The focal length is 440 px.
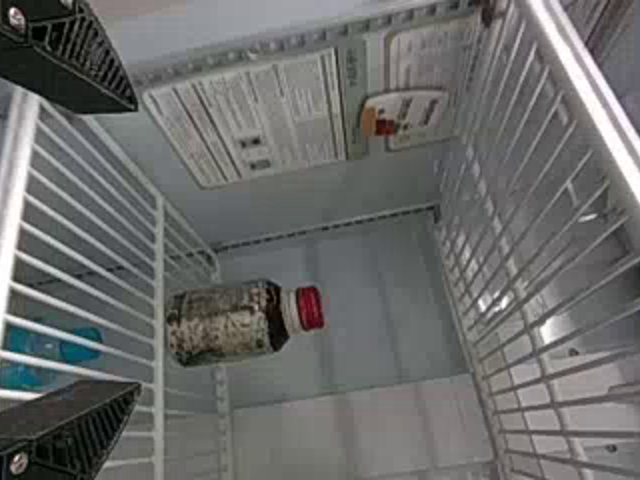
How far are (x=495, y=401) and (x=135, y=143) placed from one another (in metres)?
0.407

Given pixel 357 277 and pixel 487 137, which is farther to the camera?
pixel 357 277

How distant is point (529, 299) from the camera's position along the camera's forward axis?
297 mm

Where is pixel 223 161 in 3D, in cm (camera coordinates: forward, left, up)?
(38.4, 8.7, 7.1)

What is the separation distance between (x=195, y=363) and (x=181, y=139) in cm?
18.6

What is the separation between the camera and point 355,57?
0.986 ft

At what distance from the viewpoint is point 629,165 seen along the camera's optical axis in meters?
0.175

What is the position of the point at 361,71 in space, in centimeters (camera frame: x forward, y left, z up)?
(31.3, -2.9, 12.2)

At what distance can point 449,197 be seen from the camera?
461mm

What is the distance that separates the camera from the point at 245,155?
0.380m

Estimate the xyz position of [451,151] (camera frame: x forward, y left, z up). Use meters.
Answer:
(0.413, -0.122, 0.083)

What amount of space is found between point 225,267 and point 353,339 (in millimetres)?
185

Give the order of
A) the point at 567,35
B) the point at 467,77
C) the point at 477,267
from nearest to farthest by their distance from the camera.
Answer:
the point at 567,35 < the point at 467,77 < the point at 477,267

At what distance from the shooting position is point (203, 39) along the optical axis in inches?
10.53

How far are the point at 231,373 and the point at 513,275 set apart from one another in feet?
1.080

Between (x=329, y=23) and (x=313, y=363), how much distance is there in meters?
0.359

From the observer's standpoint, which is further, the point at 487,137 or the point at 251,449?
the point at 251,449

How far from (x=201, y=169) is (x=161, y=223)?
0.199 ft

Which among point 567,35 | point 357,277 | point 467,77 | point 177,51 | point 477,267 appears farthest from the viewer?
point 357,277

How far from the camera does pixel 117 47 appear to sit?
0.857ft

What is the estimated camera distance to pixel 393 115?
354 mm

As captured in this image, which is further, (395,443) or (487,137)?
(395,443)

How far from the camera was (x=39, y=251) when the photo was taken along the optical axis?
0.472 meters
